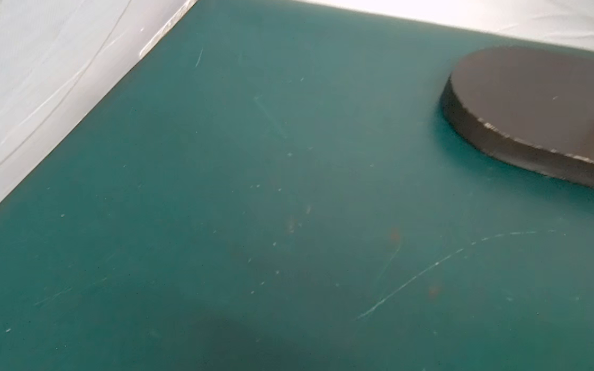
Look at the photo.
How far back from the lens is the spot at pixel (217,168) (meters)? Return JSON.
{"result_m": 0.250}

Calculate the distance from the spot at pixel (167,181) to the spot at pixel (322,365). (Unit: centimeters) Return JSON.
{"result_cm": 15.1}

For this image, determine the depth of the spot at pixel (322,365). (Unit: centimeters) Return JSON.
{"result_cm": 17.1}

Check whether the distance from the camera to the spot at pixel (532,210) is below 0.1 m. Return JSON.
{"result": false}

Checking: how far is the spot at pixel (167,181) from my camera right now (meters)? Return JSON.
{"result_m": 0.239}

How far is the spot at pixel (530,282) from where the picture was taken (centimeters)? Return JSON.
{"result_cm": 21.1}

